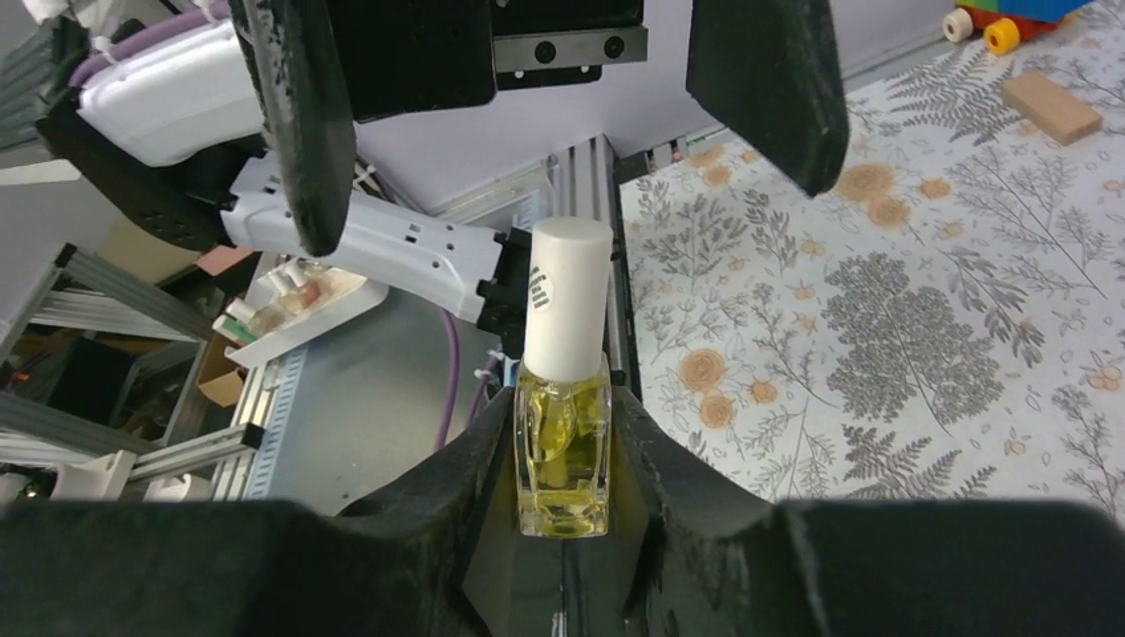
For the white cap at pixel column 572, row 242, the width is 0.015 m.
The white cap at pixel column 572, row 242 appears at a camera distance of 0.104 m.
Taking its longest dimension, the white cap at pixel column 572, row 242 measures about 0.032 m.
